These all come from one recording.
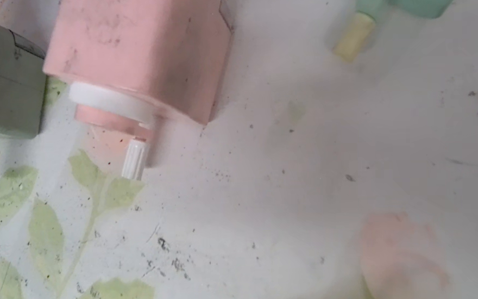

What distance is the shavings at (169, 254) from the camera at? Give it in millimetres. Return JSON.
{"estimate_mm": 198}
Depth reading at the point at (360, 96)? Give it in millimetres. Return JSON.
{"estimate_mm": 183}
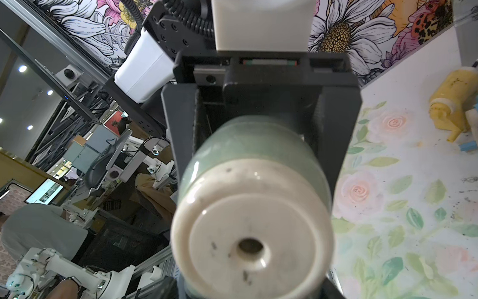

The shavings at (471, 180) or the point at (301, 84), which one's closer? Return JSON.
{"estimate": "point at (301, 84)"}
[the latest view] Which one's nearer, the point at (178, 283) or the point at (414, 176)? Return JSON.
{"estimate": "point at (178, 283)"}
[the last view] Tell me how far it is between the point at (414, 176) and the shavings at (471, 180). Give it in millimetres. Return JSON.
{"estimate_mm": 72}
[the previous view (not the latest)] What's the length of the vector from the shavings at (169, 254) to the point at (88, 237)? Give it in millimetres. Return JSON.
{"estimate_mm": 52}
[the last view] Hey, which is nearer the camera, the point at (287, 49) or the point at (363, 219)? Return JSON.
{"estimate": "point at (287, 49)"}
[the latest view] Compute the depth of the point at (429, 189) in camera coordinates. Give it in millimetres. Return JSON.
{"estimate_mm": 337}
